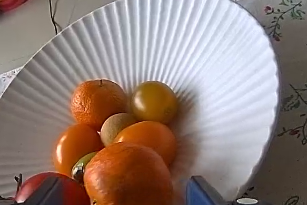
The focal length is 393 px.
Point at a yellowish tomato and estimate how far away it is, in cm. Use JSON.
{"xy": [154, 102], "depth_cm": 23.3}
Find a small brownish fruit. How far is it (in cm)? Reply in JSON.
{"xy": [116, 128], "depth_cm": 23.2}
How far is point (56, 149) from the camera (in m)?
0.245
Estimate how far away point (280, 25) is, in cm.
26.3
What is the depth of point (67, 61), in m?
0.301
